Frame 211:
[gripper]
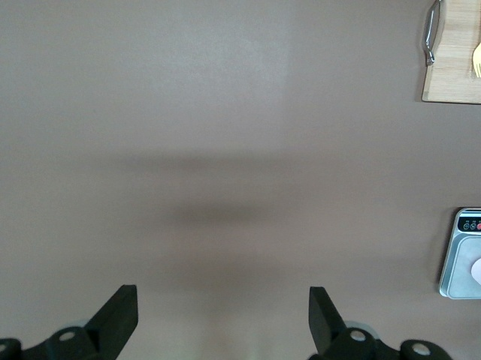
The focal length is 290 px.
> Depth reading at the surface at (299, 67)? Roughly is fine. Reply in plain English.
0.48 meters from the camera.
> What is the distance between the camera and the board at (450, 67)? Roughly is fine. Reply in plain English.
The depth is 0.50 meters.
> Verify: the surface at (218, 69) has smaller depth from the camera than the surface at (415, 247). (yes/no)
Yes.
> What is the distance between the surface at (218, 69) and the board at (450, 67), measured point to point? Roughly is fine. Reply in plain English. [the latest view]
It comes to 0.40 meters.
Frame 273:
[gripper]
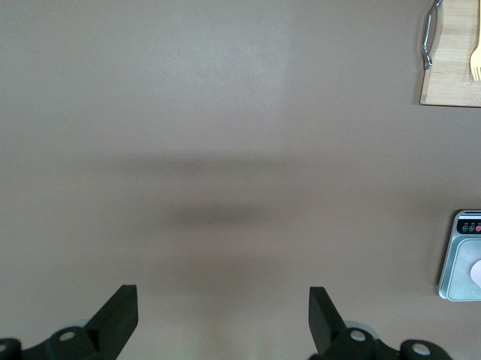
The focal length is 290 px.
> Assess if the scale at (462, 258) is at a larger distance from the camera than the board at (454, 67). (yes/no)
Yes.
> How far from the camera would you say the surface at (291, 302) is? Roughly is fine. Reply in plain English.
Roughly 0.61 meters from the viewpoint.
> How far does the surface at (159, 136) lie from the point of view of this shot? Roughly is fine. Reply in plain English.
It's 0.50 meters away.
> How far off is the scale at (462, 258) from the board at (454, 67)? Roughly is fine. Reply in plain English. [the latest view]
About 0.37 meters.
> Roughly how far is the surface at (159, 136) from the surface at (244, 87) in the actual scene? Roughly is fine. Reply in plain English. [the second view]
I get 0.17 meters.
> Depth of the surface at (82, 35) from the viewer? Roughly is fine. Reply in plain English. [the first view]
0.44 meters or so.
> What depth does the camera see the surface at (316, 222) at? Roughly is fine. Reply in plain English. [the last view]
The depth is 0.57 meters.
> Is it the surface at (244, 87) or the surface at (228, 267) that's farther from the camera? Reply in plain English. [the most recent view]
I'd go with the surface at (228, 267).
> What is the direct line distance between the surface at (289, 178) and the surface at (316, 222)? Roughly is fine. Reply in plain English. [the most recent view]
About 0.10 meters, straight-line.
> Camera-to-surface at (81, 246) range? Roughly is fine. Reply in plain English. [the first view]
The camera is 0.54 meters from the surface at (81, 246).
